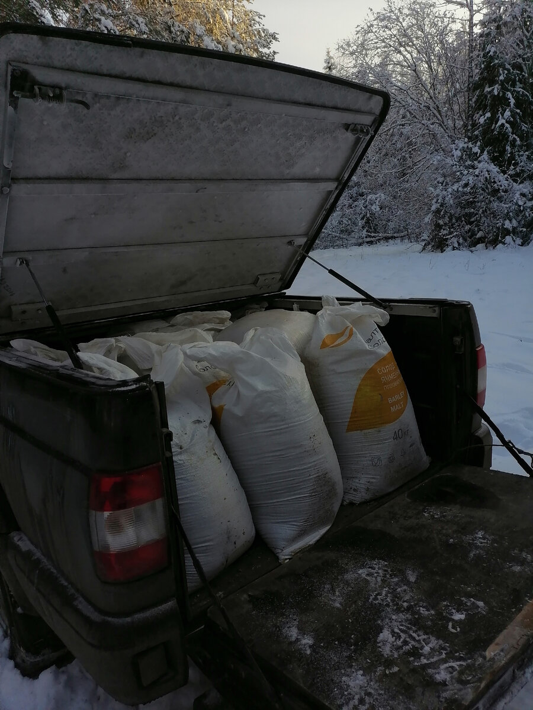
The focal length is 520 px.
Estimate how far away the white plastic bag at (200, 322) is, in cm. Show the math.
Opposite edges: (169, 323), (230, 321)
True size ≈ 35.3 cm
Apparent size = √((230 − 169)² + (323 − 321)²) = 61 px
Depth = focal length × true size ÷ apparent size = 520 × 35.3 ÷ 61 = 300.9 cm
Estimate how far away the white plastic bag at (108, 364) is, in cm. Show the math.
Opposite edges: (77, 353), (136, 378)
True size ≈ 23.1 cm
Apparent size = √((136 − 77)² + (378 − 353)²) = 64 px
Depth = focal length × true size ÷ apparent size = 520 × 23.1 ÷ 64 = 187.7 cm
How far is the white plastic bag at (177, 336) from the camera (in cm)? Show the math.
Opposite edges: (133, 337), (212, 341)
True size ≈ 38.4 cm
Apparent size = √((212 − 133)² + (341 − 337)²) = 79 px
Depth = focal length × true size ÷ apparent size = 520 × 38.4 ÷ 79 = 252.8 cm
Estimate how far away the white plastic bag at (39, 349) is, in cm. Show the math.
Opposite edges: (11, 340), (69, 359)
True size ≈ 26.2 cm
Apparent size = √((69 − 11)² + (359 − 340)²) = 61 px
Depth = focal length × true size ÷ apparent size = 520 × 26.2 ÷ 61 = 223.3 cm
